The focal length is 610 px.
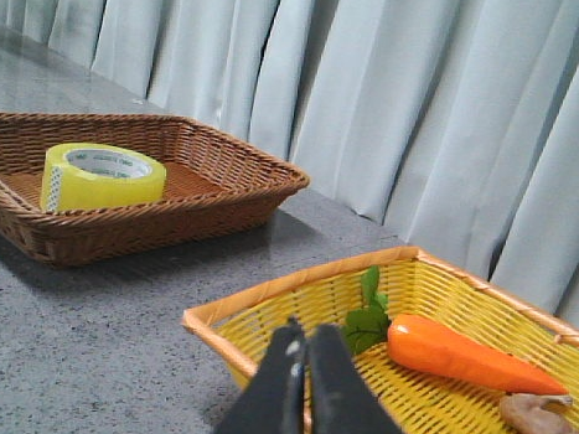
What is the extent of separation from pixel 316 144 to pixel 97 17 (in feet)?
2.010

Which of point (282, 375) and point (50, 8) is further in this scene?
point (50, 8)

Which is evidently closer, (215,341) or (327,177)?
(215,341)

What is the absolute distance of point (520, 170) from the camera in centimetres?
65.4

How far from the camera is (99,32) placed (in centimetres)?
120.5

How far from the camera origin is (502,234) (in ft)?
2.240

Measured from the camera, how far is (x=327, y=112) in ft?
2.716

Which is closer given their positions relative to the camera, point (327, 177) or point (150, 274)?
point (150, 274)

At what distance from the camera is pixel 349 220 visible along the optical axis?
789 mm

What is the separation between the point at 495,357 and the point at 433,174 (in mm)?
304

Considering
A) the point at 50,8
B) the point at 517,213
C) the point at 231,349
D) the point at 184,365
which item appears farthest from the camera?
the point at 50,8

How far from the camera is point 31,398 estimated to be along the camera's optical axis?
372 mm

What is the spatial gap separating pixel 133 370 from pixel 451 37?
1.768 ft

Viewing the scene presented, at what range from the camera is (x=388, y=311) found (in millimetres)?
535

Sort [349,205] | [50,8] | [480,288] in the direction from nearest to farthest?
[480,288] < [349,205] < [50,8]

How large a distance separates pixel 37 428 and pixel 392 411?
23.1 cm

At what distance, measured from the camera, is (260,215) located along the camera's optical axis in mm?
654

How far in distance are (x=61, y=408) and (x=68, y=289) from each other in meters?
0.133

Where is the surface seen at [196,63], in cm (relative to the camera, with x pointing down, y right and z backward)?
(-25.5, -15.4, -101.0)

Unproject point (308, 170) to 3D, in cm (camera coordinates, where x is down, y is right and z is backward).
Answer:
(-6.7, 2.7, -87.6)

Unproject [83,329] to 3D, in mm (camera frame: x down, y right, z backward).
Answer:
(80, -148, -444)

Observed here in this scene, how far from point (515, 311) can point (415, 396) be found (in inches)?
4.71

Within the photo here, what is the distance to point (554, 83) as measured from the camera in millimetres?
625
